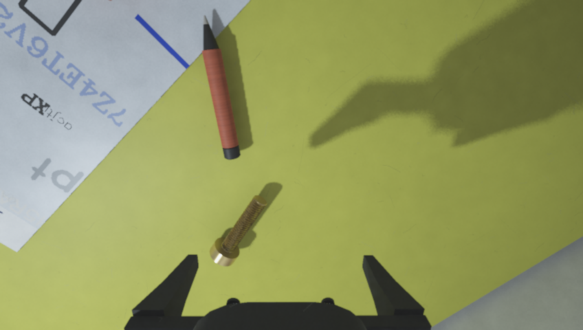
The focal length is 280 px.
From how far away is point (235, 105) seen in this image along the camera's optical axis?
0.195 metres

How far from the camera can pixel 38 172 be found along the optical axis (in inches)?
8.02

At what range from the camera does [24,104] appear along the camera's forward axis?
0.185 metres

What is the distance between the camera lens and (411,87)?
0.197 metres

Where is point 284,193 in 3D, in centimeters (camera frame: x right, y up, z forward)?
(-0.6, -2.3, 22.4)

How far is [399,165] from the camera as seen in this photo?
0.721 ft

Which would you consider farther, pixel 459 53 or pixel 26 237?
pixel 26 237

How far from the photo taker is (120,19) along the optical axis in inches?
6.67

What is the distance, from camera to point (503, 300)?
0.273 meters

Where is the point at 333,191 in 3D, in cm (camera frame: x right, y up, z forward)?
(3.4, -2.2, 22.6)

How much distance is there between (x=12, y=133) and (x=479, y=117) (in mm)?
337

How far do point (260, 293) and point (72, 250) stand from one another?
0.167m

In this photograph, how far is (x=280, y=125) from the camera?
0.202 meters

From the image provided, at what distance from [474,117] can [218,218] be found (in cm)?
21.5

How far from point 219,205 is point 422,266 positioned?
0.197 meters

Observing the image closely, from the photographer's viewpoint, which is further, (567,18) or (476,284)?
(476,284)

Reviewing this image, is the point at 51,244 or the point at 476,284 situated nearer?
the point at 51,244
